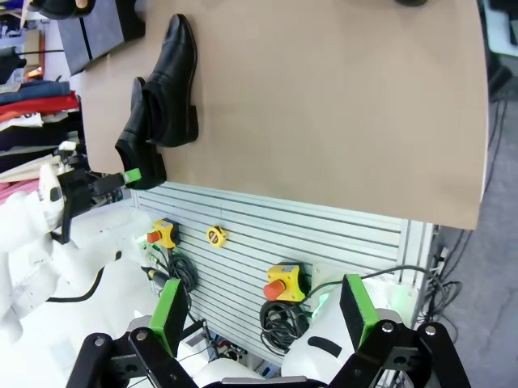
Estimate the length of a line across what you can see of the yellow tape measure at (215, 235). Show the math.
Real size ≈ 6.2 cm
Opposite edges: (209, 229), (224, 244)
Size in the image = √((224 − 209)² + (244 − 229)²) = 21 px
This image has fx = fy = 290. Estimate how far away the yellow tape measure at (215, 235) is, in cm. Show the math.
Distance = focal length × real size / size in the image = 290 × 6.2 / 21 = 85.6 cm
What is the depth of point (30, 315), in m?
1.415
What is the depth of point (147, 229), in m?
1.013
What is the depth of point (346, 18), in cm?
34.4
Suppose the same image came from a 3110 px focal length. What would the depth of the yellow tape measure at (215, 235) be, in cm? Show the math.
Distance = focal length × real size / size in the image = 3110 × 6.2 / 21 = 918.2 cm
